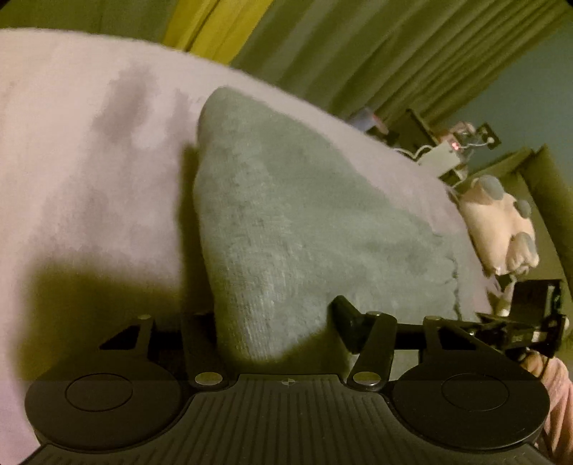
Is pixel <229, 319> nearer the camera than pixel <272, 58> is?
Yep
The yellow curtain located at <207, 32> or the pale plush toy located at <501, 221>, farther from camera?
The yellow curtain
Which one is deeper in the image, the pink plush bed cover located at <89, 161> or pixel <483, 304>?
Pixel <483, 304>
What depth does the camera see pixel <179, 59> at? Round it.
25 centimeters
